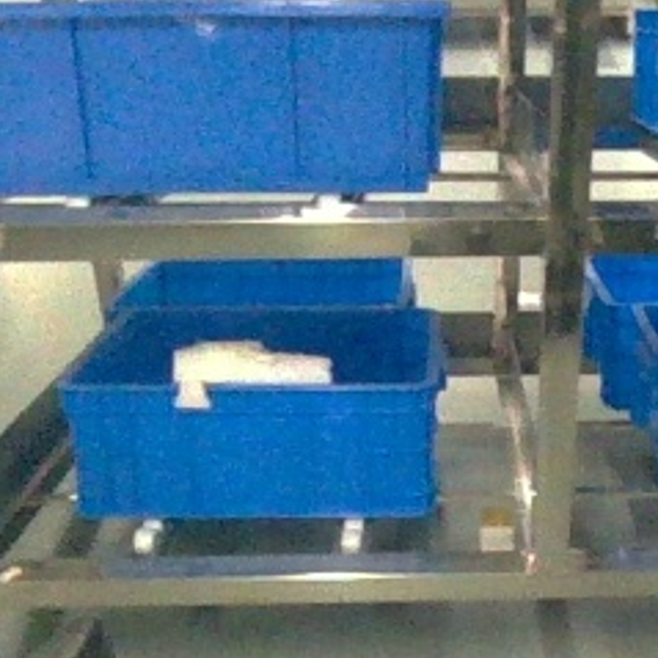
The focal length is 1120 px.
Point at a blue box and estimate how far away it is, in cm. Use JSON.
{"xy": [279, 450], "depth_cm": 124.7}
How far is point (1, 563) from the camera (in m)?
1.219
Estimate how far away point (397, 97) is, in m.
1.003
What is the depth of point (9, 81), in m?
0.989
